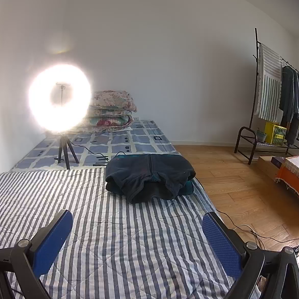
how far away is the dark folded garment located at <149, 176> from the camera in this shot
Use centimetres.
~58.3 centimetres

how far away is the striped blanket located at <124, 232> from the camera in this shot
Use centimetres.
~43.5 centimetres

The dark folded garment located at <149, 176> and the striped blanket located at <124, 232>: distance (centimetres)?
~23.2 centimetres

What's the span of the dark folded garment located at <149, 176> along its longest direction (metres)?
~0.348 metres

